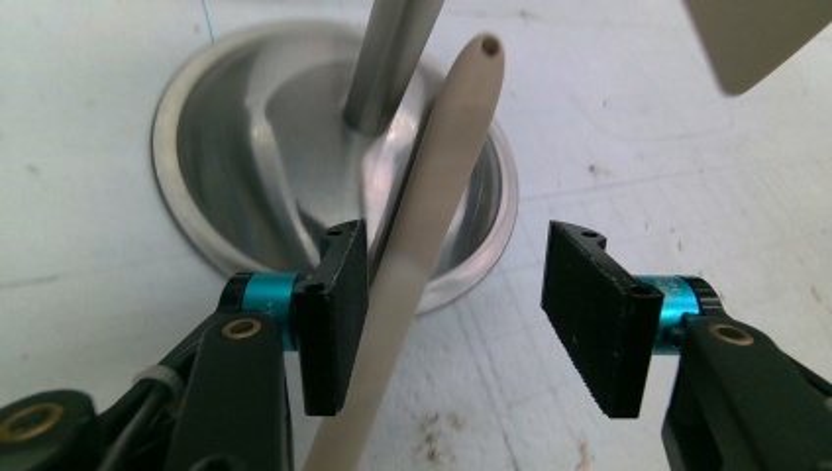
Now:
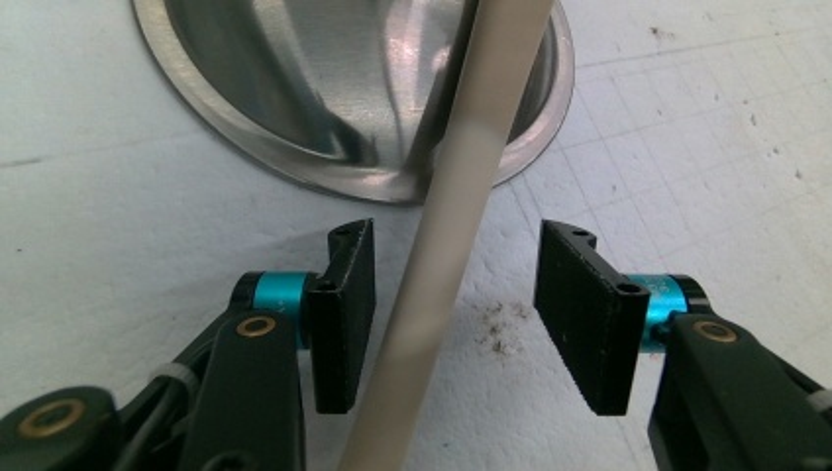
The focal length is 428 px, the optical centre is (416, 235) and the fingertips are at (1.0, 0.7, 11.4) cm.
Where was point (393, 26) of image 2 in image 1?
[364, 170]
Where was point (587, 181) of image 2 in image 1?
[525, 302]
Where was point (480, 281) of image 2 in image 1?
[421, 391]
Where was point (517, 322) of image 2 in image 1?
[451, 432]
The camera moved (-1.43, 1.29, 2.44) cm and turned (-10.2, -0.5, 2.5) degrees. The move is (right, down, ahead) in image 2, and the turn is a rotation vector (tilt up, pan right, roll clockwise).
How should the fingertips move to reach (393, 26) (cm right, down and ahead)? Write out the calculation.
Match in image 1: (364, 170)
Lens distortion: small
With the camera's turn undone = (364, 170) rotated by (10.2, 0.5, -2.5) degrees = (361, 92)
Disparity in y = 92 - 26 = 66 px
Pixels from centre = 92 - 235 = -143 px
Depth = (focal length * move down - pixels from centre * move ahead) / disparity = (428 * 1.29 - (-143) * 2.44) / 66 = (552.12 - (-348.92)) / 66 = 901.04 / 66 = 13.7 cm
Right of the camera = (x - centre x) * depth / focal length = (393 - 416) * 13.7 / 428 = -0.7 cm
Down from the camera = (y - centre y) * depth / focal length = (26 - 235) * 13.7 / 428 = -6.7 cm
Offset = (right, down, depth) - fingertips = (-0.7, -6.7, 13.7) - (1.0, 0.7, 11.4) = (-1.7, -7.4, 2.3) cm
If I closed now, would that point be between the fingertips? no
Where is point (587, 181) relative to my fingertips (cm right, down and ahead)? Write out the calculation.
Match in image 1: (525, 302)
Lens distortion: small
With the camera's turn undone = (525, 302) rotated by (10.2, 0.5, -2.5) degrees = (529, 221)
Disparity in x = 529 - 587 = -58 px
Pixels from centre = 529 - 416 = 113 px
Depth = (focal length * move right - pixels from centre * move ahead) / disparity = (428 * (-1.43) - 113 * 2.44) / (-58) = (-612.04 - 275.72) / (-58) = -887.76 / (-58) = 15.3 cm
Right of the camera = (x - centre x) * depth / focal length = (587 - 416) * 15.3 / 428 = 6.1 cm
Down from the camera = (y - centre y) * depth / focal length = (181 - 235) * 15.3 / 428 = -1.9 cm
Offset = (right, down, depth) - fingertips = (6.1, -1.9, 15.3) - (1.0, 0.7, 11.4) = (5.1, -2.6, 3.9) cm
If I closed now, would that point be between the fingertips? no
